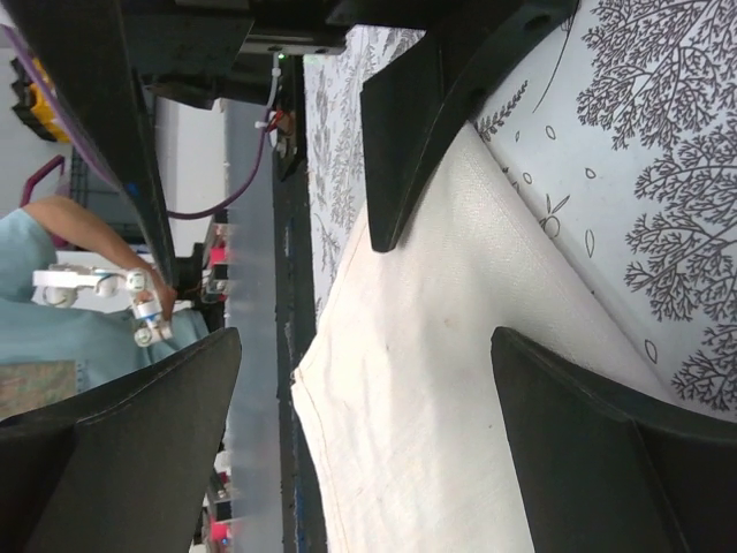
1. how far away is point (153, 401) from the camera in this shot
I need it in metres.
0.09 m
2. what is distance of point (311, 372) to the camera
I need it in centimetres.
32 cm
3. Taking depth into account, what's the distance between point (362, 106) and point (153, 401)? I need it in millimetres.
161 mm
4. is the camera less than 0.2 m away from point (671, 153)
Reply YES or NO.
YES
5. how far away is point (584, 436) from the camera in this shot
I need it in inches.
3 in
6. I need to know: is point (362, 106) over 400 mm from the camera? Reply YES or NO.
NO
